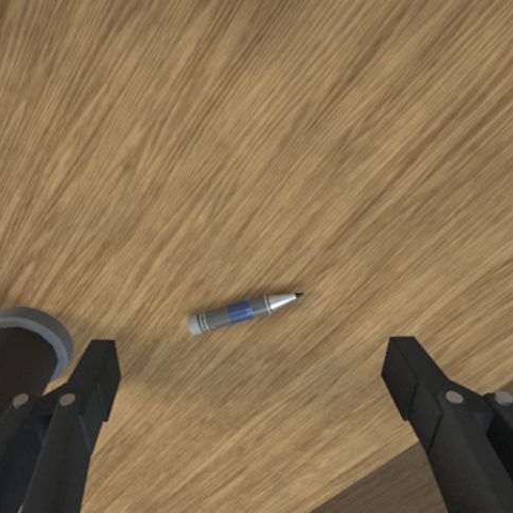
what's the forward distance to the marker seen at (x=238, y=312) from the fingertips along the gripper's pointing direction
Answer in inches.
Roughly 6.9 in.
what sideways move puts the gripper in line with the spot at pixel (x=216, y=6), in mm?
That's 16 mm to the left.
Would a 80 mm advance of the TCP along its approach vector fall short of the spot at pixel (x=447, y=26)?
Yes.
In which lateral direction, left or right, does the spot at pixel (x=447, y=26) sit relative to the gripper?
The answer is right.
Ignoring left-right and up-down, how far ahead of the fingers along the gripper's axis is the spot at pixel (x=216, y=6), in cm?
Approximately 19.1 cm.
